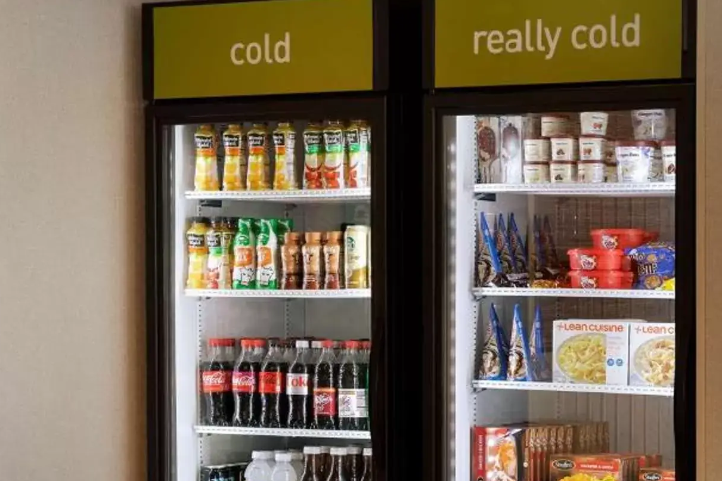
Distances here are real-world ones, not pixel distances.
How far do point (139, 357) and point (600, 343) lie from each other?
1394 millimetres

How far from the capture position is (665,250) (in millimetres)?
5044

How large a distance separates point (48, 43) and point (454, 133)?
1.16 m

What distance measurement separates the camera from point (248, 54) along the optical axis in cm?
540

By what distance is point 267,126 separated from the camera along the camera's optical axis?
5.57 metres

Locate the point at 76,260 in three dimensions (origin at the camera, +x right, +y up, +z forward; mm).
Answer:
(-809, -57, 5385)

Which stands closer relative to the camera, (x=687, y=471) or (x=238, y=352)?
(x=687, y=471)

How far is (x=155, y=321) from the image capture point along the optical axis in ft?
18.0

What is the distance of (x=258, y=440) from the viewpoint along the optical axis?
578 cm

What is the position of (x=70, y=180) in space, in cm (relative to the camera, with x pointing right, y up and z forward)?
(-82, 17, 538)

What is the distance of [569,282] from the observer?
17.0 ft

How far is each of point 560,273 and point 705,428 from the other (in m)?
0.77

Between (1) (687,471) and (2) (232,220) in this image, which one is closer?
(1) (687,471)

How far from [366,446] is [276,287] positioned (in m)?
0.54

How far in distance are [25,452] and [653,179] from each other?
73.1 inches

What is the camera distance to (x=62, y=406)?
5.32 m

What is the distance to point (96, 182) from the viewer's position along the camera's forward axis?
5473 mm

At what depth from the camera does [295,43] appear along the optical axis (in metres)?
5.35

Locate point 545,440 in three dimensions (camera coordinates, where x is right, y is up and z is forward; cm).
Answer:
(51, -56, 526)

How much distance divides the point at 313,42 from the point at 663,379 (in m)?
1.36
